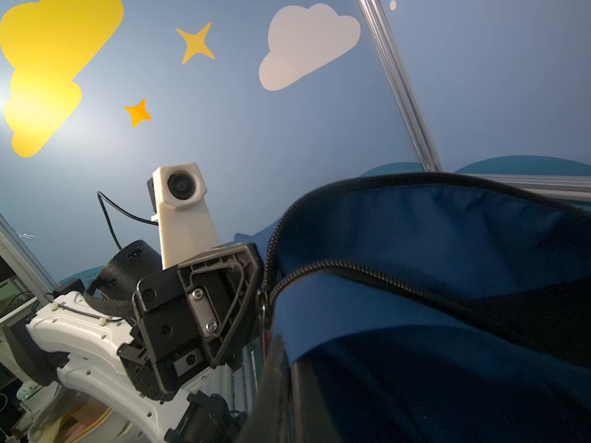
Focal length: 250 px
the surface at (409,86) camera distance (centimetres): 69
farther target (the surface at (195,414), the surface at (61,66)): surface at (61,66)
the surface at (508,57) distance to camera (centimetres): 47
camera-to-surface at (450,62) distance (centimetres): 56
depth to the surface at (96,187) (centimetres): 56
